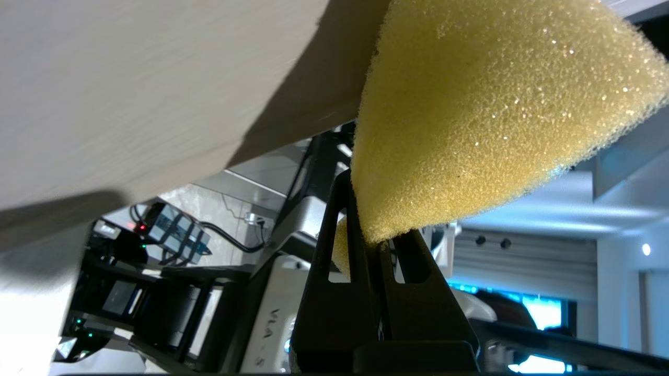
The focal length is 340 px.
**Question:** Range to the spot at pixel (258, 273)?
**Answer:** Around 0.436 m.

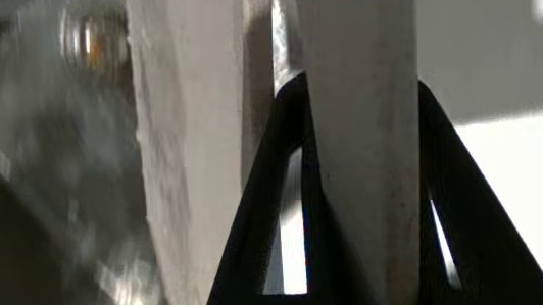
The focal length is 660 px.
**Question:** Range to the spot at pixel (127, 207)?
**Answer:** Around 0.828 m.

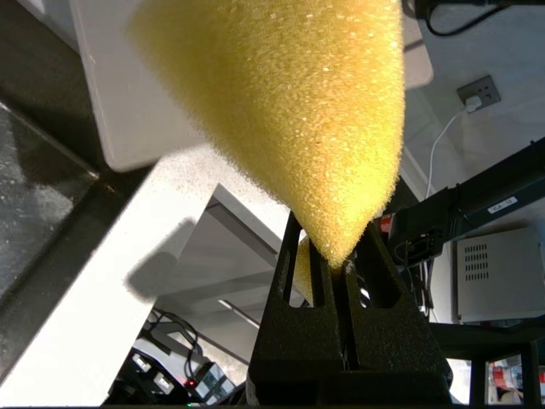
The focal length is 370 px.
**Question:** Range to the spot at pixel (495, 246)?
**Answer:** Around 1.252 m.

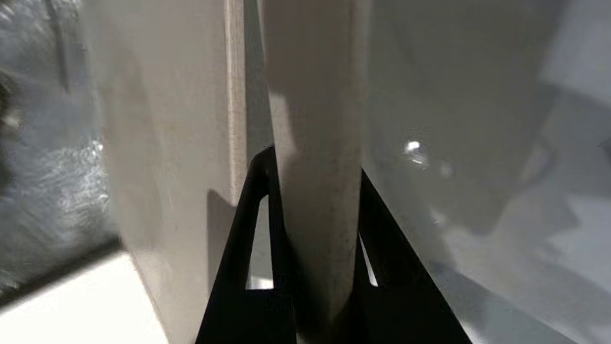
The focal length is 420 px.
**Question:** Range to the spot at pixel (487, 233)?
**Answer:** Around 0.386 m.

